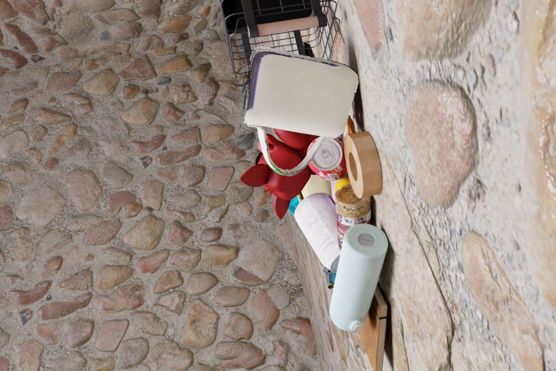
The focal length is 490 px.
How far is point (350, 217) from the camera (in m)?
0.752
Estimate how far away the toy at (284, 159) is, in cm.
88.6
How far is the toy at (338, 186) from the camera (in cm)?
88.9
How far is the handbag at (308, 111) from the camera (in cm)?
71.1
